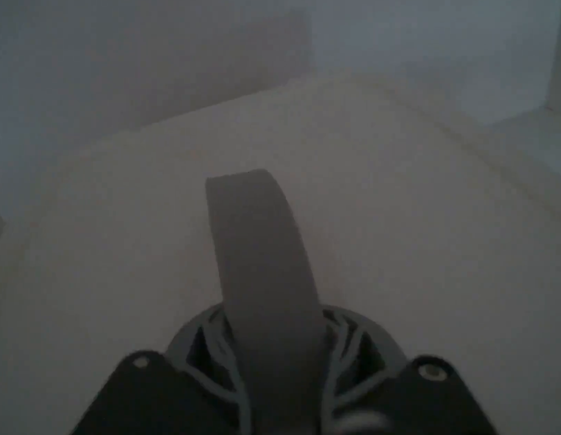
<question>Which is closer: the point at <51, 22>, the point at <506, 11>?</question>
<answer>The point at <51, 22></answer>
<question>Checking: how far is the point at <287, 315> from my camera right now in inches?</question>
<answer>Approx. 4.2 in</answer>
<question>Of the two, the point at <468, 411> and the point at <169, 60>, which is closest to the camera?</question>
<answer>The point at <468, 411></answer>
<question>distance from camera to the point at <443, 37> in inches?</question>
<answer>Approx. 18.1 in</answer>
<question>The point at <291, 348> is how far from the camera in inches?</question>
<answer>Approx. 4.0 in</answer>
